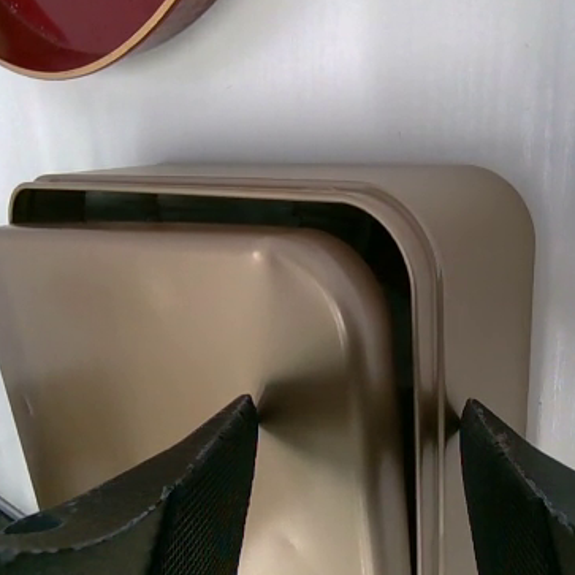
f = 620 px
Must the end effector translate rightward to align with the red plate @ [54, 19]?
Answer: No
How far does the TCP still need to travel forward to reach the level of the red plate?
Answer: Around 19.8 centimetres
